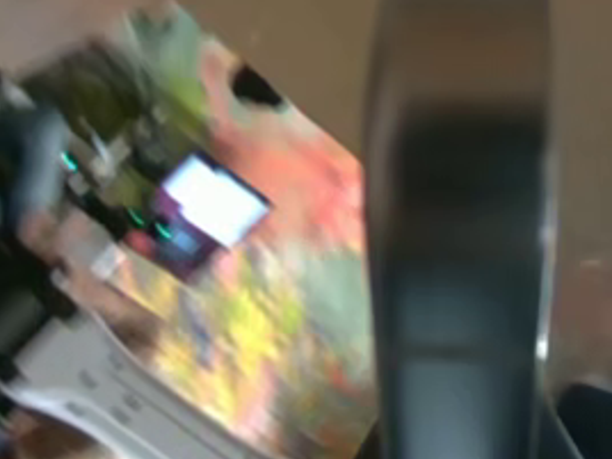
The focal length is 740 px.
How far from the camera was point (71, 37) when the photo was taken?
74.0 centimetres

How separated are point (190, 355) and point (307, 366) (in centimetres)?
46.4

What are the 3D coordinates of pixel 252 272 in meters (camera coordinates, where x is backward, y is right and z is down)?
(-2.839, -0.179, 0.152)

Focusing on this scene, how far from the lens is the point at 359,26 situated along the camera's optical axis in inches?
35.43

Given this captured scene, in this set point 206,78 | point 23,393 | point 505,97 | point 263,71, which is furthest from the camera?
point 206,78

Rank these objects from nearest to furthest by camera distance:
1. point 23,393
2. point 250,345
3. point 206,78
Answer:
point 23,393 → point 206,78 → point 250,345

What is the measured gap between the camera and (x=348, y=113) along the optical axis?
0.970 meters

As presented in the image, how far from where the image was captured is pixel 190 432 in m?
0.507

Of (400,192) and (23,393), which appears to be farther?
(23,393)

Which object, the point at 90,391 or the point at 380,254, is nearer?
the point at 380,254

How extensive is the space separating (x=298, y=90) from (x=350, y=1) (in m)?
0.142

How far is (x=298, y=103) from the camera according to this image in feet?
3.216

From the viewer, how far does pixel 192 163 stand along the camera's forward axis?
256.4 centimetres

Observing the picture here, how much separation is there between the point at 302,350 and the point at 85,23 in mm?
2303

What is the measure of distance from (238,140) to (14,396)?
2134 mm

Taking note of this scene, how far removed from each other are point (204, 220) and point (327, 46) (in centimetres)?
174.9

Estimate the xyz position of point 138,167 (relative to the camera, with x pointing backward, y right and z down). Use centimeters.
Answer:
(-257.9, -52.8, -20.8)

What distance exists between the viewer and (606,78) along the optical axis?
83.5 centimetres

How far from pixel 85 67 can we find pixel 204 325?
1.081 meters

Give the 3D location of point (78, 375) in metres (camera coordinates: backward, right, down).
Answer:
(-0.500, -0.133, 0.087)

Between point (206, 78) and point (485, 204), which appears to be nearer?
point (485, 204)

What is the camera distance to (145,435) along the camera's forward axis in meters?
0.500

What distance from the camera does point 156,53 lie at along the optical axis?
250.5 cm
